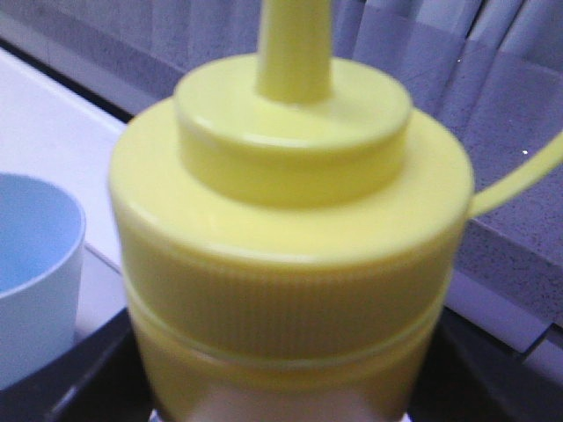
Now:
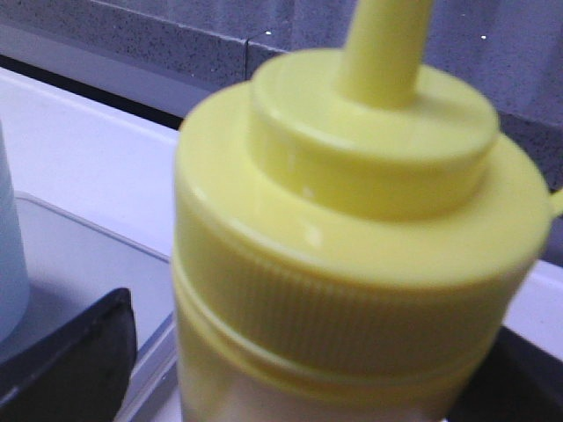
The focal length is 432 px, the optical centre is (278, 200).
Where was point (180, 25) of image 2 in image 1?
hidden
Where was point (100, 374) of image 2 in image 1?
on the gripper
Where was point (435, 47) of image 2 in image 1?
[476, 156]
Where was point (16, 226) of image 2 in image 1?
[77, 298]
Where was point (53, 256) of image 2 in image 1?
[96, 309]
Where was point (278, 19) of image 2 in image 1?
hidden
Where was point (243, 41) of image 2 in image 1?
hidden
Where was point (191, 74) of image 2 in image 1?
hidden
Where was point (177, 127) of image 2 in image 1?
hidden
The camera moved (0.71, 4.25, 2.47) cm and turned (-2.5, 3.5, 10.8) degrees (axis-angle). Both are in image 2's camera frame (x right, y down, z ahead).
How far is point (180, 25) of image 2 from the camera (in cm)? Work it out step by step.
Match in image 1: hidden, so can't triangulate
Depth ≈ 33.7 cm
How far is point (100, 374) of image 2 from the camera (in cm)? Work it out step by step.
Match in image 1: it moves with the camera, so can't triangulate
Depth ≈ 9.4 cm
